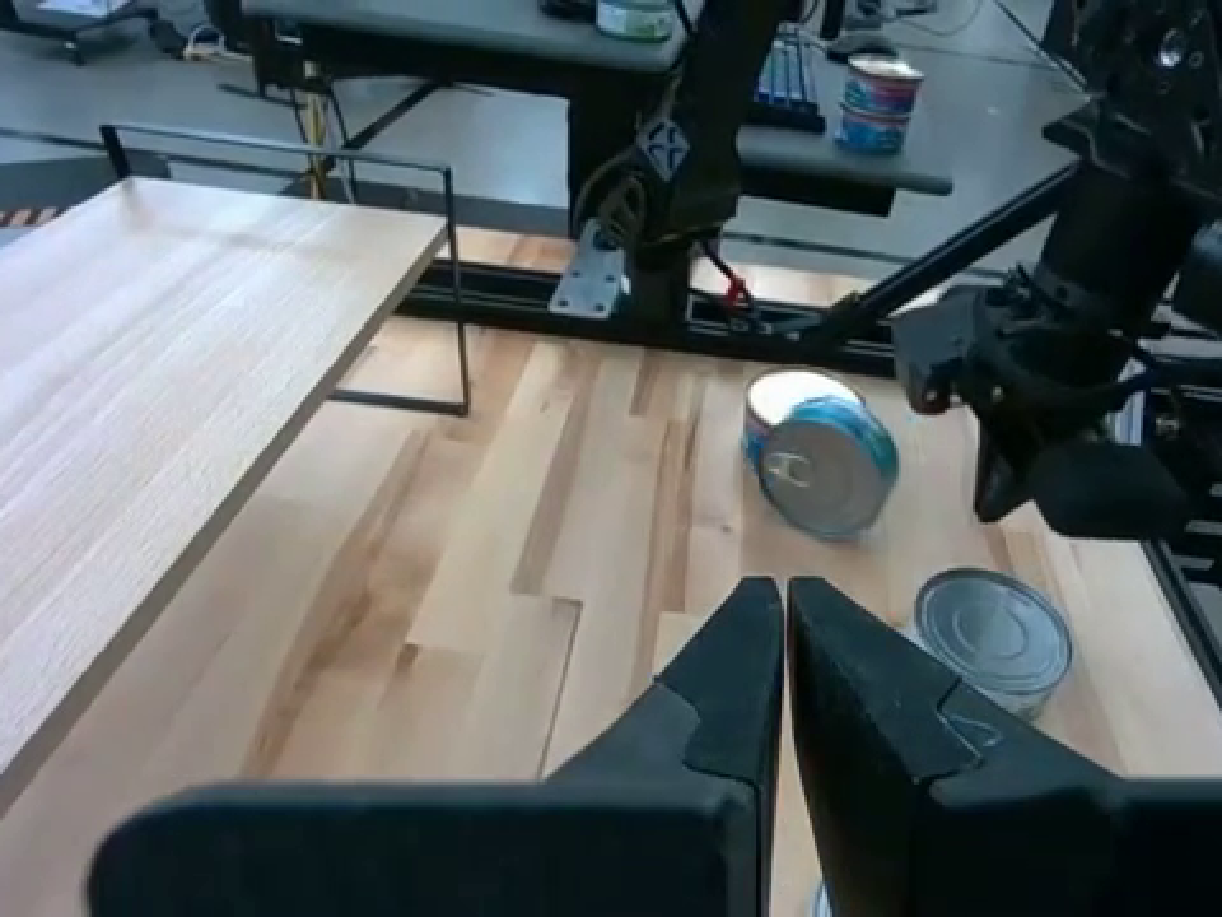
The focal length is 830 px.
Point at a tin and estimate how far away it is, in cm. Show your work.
Position in the image: (989, 625)
Endpoints: (924, 584), (1063, 679)
Apparent size = √((1063 − 924)² + (679 − 584)²) = 168 px
True size ≈ 8.6 cm
Distance from the camera = focal length × true size / apparent size = 830 × 8.6 / 168 = 42.5 cm
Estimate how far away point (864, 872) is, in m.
0.071
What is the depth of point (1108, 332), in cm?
37.0
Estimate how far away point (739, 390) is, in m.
0.657
